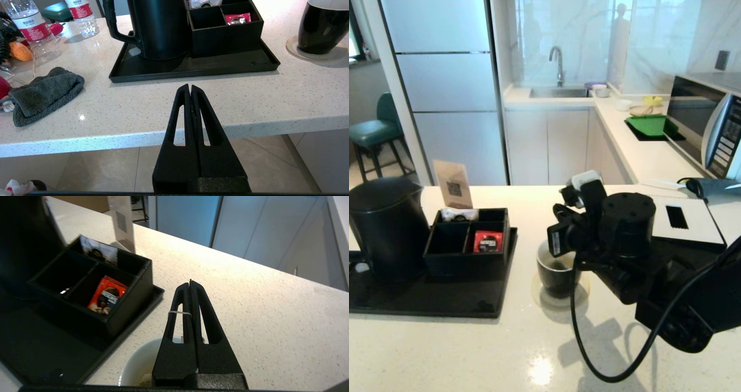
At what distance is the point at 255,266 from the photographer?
1.446 feet

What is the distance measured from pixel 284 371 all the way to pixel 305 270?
32.92 inches

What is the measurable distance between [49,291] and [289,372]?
38.0 cm

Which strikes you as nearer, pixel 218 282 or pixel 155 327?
pixel 155 327

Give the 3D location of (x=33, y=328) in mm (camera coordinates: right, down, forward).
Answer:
(-232, 56, 287)

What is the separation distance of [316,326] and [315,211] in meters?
1.14

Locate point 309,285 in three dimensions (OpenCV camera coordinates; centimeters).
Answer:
(31.1, -2.2, 40.1)

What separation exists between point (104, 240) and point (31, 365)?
0.36 metres

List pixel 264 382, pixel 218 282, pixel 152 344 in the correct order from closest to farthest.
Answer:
pixel 152 344 → pixel 264 382 → pixel 218 282

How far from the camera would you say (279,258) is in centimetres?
134.5

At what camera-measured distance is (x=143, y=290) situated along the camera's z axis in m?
0.29

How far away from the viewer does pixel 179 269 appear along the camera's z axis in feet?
1.38

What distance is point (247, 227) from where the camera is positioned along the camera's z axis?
1.34 m

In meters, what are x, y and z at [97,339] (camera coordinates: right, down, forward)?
(-0.121, 0.069, 0.274)

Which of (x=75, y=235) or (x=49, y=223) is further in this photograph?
(x=75, y=235)

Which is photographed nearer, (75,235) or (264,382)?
(264,382)

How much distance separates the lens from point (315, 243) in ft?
2.94

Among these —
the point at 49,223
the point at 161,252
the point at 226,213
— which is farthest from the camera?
the point at 226,213

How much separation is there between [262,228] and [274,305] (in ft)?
3.83

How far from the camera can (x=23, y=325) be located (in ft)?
0.95

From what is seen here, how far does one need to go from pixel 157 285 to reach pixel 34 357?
9.25 inches

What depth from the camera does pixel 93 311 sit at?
0.24m

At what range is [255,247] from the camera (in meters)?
1.40
